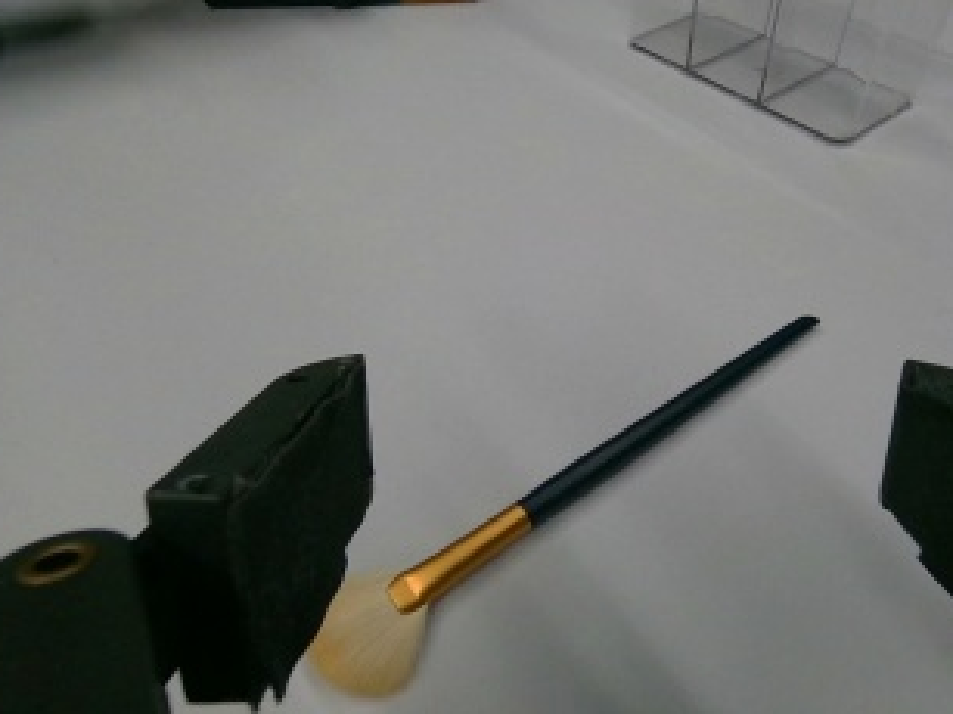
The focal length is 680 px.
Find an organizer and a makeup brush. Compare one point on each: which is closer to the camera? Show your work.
Organizer: pixel (811, 38), depth ≈ 25.5 cm
Makeup brush: pixel (361, 653), depth ≈ 14.2 cm
Compare the depths: 14.2 < 25.5
Closer to the camera: makeup brush
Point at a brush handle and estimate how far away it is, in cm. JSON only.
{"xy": [578, 479], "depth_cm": 16.9}
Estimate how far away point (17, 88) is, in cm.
31.7
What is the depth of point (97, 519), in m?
0.169
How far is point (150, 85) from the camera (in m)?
0.318
